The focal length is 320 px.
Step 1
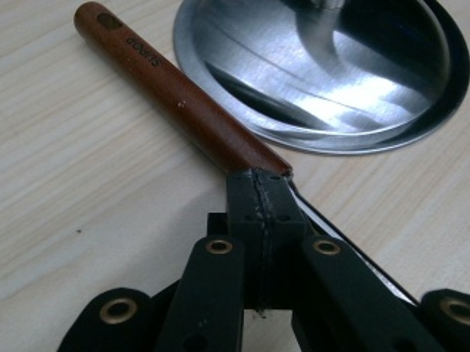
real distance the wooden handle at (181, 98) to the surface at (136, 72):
2.5 centimeters.
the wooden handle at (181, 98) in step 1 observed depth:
12.5 centimeters.
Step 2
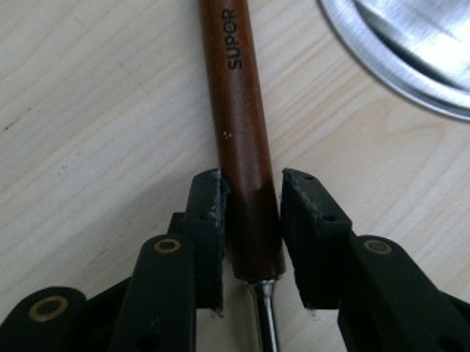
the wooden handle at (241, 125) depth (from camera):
9.3 centimeters.
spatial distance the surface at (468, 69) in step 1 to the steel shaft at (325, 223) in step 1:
12.2 centimeters.
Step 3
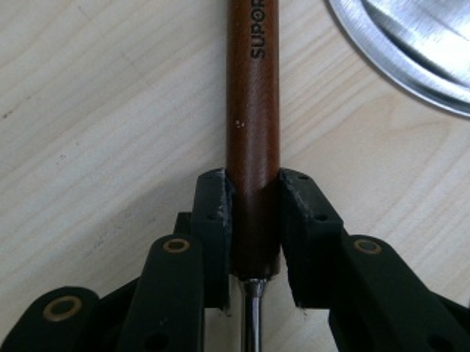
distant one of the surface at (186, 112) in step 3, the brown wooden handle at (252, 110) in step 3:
The surface at (186, 112) in step 3.
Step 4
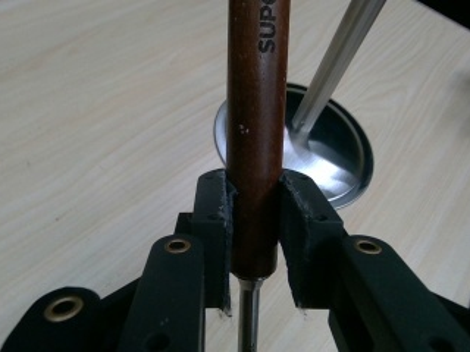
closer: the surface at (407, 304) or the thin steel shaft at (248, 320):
The surface at (407, 304).
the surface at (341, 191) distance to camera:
27.1 centimeters.
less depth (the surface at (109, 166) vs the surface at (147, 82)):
The surface at (109, 166).
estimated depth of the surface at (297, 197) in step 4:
8.6 centimeters.
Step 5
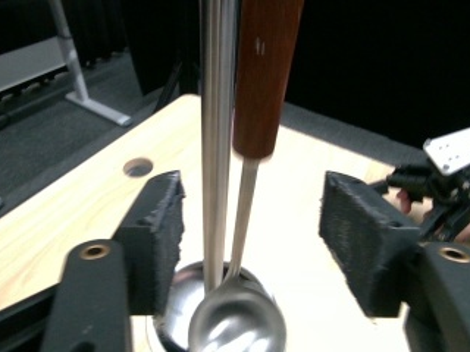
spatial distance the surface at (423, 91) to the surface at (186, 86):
98.0 centimeters.
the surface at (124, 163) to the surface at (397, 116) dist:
100.6 centimeters.
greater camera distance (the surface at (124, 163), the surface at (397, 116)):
The surface at (397, 116).
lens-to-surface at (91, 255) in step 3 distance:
10.9 centimeters.
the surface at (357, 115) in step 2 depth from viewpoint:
12.5 centimeters.
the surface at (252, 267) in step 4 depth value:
9.7 centimeters.
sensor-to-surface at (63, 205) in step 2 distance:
11.3 centimeters.
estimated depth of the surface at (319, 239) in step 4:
7.5 centimeters.
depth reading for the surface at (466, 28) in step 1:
17.6 centimeters.
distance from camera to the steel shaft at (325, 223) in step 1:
10.3 centimeters.
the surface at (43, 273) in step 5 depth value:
38.0 centimeters.
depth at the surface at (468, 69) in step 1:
15.9 centimeters.
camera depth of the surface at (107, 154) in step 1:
12.9 centimeters.
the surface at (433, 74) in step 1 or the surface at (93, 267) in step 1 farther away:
The surface at (433, 74) in step 1.
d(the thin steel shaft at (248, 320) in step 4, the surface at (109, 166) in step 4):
18.0 centimeters.
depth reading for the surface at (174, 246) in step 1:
11.3 centimeters.
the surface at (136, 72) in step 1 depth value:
13.3 centimeters.
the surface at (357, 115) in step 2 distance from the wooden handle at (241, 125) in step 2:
5.6 centimeters.
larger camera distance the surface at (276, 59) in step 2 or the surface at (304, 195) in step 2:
The surface at (276, 59) in step 2.
